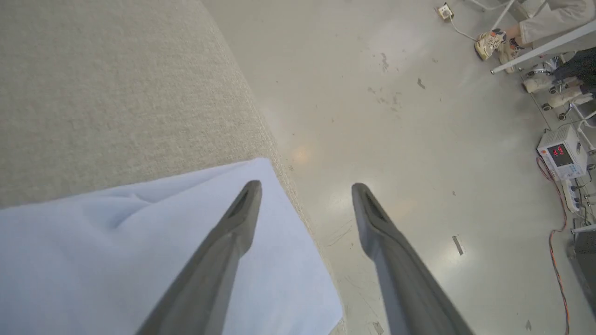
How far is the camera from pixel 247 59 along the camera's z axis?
1.721 ft

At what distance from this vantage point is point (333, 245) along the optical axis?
495 millimetres
